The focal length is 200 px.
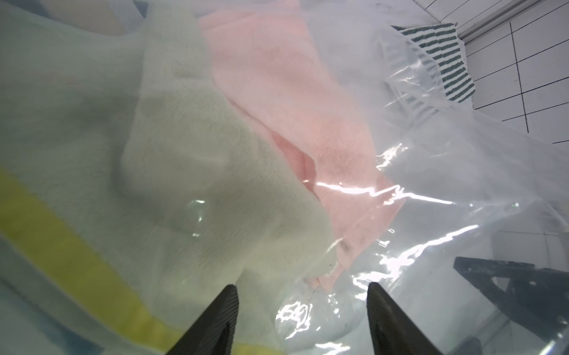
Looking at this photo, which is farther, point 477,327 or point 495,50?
point 495,50

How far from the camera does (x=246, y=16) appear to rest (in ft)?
0.710

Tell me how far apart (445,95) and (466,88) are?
160 millimetres

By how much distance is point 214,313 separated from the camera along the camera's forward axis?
73 mm

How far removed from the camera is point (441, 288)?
0.399 m

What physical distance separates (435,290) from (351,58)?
43.4 cm

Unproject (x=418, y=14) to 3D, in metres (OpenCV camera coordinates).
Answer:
(0.314, -0.381, 0.495)

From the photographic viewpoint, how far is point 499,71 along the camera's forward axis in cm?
56.8

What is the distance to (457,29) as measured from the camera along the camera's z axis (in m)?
0.585

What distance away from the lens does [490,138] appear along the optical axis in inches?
21.72

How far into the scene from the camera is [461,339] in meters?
0.416

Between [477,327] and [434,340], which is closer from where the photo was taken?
[434,340]

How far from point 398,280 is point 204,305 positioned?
1.003ft

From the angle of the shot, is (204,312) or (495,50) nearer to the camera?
(204,312)

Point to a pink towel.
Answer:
(292, 101)

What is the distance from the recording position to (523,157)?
1.726ft

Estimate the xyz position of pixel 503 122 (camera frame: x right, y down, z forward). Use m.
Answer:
(0.592, -0.147, 0.559)

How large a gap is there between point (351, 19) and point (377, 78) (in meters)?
0.103
